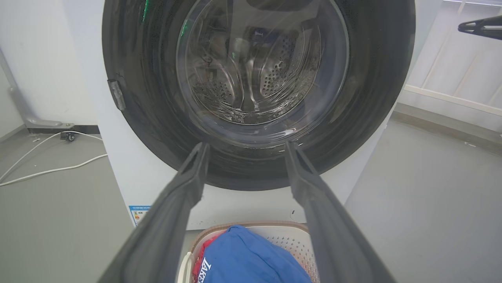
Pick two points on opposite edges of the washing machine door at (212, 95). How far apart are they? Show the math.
True size ≈ 48.9 cm
Opposite edges: (111, 95), (398, 95)
Size in the image = 398 - 111 = 287 px
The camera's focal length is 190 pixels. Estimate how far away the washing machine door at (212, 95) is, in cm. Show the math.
Distance = focal length × true size / size in the image = 190 × 48.9 / 287 = 32.4 cm
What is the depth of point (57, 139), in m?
0.933
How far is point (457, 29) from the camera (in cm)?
120.4
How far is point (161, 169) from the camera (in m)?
0.429
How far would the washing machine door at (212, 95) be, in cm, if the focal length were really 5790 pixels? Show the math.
Distance = focal length × true size / size in the image = 5790 × 48.9 / 287 = 986.5 cm
